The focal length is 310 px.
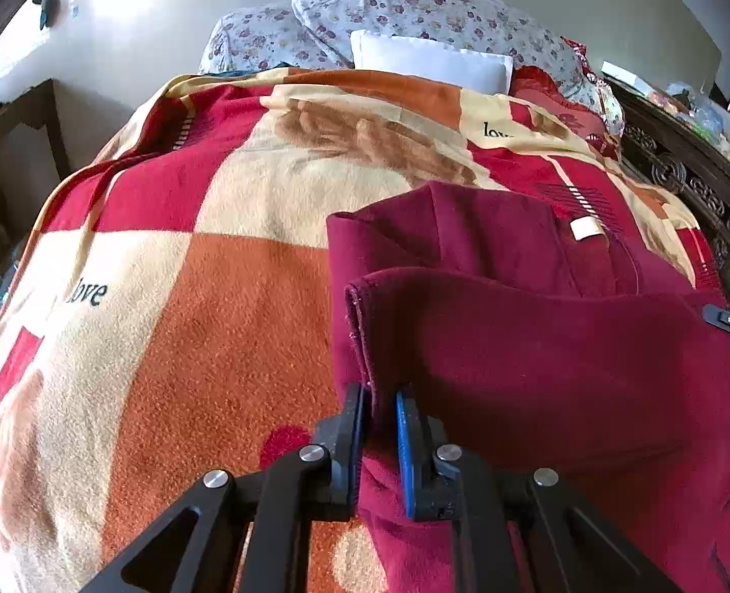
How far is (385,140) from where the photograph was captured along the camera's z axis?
0.261m

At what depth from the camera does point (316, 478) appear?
6.9 cm

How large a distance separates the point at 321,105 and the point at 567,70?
91.0 cm

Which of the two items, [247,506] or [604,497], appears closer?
[247,506]

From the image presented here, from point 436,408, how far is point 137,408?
0.475ft

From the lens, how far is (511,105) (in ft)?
1.249

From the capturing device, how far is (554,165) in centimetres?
34.1

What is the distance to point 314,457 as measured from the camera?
0.236 feet

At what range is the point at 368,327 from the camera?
110 millimetres

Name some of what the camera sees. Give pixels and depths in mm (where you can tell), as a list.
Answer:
- pale label (585, 229): 206 mm
- dark red fleece garment (535, 353): 133 mm
- dark table (20, 119)
- white pillow (433, 61): 552 mm
- patterned blanket (188, 323): 153 mm

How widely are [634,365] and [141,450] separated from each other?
282mm

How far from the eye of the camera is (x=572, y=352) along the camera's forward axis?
5.40 inches

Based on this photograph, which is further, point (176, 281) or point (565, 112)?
point (565, 112)

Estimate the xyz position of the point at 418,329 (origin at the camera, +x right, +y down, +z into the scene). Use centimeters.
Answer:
(2.1, 1.3, 12.5)

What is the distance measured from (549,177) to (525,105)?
0.172 metres

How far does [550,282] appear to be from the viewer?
0.591ft

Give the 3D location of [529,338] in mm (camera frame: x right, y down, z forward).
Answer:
(80, 20, 136)

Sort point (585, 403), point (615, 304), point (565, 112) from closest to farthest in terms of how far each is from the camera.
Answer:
point (585, 403) → point (615, 304) → point (565, 112)
